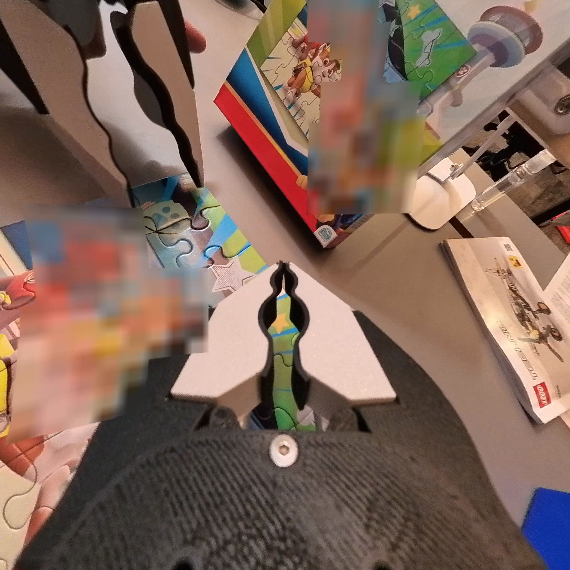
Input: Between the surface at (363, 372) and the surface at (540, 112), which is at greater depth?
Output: The surface at (540, 112)
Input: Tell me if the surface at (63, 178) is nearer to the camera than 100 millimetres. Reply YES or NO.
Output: NO
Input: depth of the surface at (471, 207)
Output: 343 millimetres
